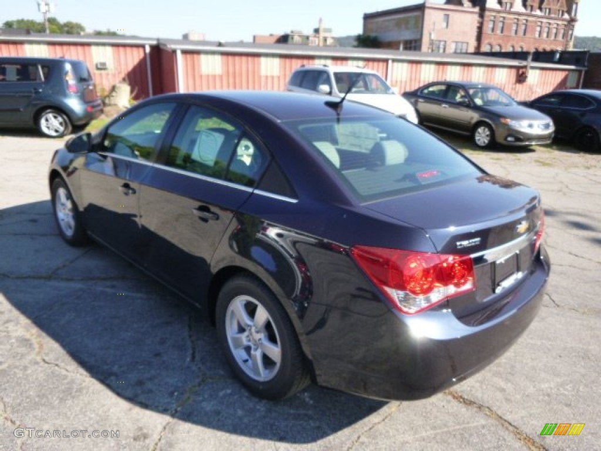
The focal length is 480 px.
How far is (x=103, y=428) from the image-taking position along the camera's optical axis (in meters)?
2.34

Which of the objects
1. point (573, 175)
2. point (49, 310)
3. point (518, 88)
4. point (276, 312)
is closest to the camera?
point (276, 312)

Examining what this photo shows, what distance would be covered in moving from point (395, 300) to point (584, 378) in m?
1.66

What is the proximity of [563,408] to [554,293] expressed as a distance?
156 centimetres

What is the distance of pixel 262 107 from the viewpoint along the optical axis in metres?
2.80

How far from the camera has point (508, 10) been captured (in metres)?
78.7

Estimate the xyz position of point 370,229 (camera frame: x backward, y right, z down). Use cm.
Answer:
(-201, 29, 2)

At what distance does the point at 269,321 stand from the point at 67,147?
9.67 ft

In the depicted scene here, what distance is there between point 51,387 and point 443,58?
21094 mm

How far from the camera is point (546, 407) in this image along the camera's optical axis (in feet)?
8.37

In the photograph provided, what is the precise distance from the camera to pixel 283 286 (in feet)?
7.29

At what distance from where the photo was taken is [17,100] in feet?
35.7

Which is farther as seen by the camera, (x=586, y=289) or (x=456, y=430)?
(x=586, y=289)

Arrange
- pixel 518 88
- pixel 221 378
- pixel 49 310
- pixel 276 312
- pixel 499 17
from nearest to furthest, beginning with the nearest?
pixel 276 312, pixel 221 378, pixel 49 310, pixel 518 88, pixel 499 17

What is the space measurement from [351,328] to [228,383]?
1.01 m

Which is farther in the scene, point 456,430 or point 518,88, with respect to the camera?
point 518,88

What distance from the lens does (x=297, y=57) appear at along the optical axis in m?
17.7

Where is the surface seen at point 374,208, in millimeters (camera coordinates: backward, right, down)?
(-2135, 333, -75)

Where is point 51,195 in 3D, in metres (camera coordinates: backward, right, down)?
(-4.86, -2.54, -0.31)

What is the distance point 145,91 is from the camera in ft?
57.7

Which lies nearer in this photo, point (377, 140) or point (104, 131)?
point (377, 140)

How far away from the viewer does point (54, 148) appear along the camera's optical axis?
10.0m

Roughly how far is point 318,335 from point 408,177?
1.02 m
